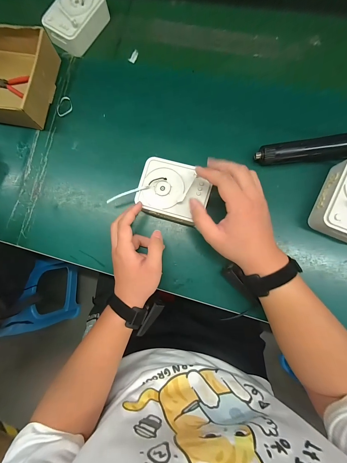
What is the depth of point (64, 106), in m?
0.461
